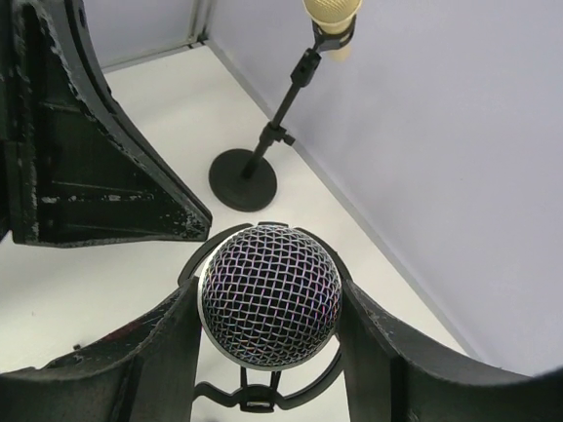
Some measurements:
toward the mic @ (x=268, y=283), the camera-relative depth direction for the round-based stand @ (x=247, y=195): closer
The mic is the target; the vertical direction the round-based stand @ (x=247, y=195) needs to travel in the image is down.
